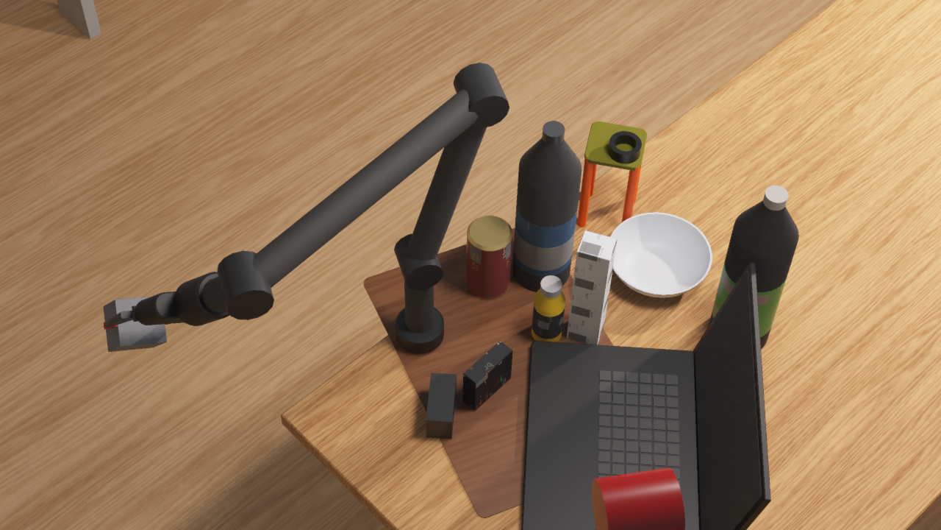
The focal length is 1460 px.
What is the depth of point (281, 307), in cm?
293.2
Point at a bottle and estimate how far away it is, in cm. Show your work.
Location: (546, 209)
Edge pixels: (516, 203), (577, 209)
Size in the image = sqrt((577 - 516)^2 + (209 - 203)^2) = 61 px
Actual size ≈ 8.7 cm
Depth = focal length * actual size / size in the image = 1460 * 8.7 / 61 = 208.2 cm
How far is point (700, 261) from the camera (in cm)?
219.4
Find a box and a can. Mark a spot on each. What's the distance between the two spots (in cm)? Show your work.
Box: at (487, 375), depth ≈ 201.2 cm
Can: at (488, 256), depth ≈ 208.8 cm
Gap in the image plane ≈ 16.5 cm
Depth gap = 208.8 - 201.2 = 7.6 cm
Distance = sqrt(gap in the image plane^2 + depth gap^2) = sqrt(16.5^2 + 7.6^2) = 18.2 cm
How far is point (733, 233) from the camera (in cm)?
196.3
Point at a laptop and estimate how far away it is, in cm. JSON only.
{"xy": [651, 422], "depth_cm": 203.2}
